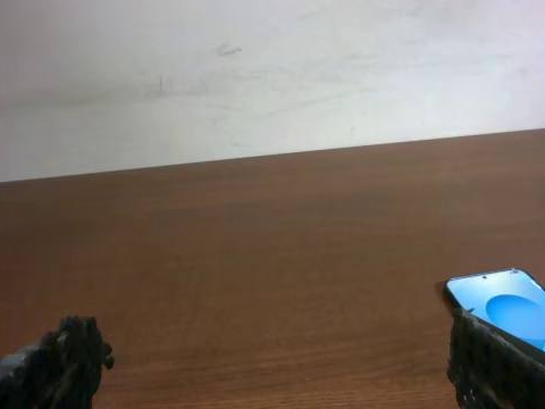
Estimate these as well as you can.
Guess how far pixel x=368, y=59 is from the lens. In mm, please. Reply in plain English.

Estimated at 555 millimeters.

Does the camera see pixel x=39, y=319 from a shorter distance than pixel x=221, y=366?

nope

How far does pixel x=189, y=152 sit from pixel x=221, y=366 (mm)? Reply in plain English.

Just about 414 millimeters.

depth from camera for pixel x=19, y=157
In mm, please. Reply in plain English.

I'd say 622 millimeters.

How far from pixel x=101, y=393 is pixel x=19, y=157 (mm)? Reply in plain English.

approx 508 millimeters

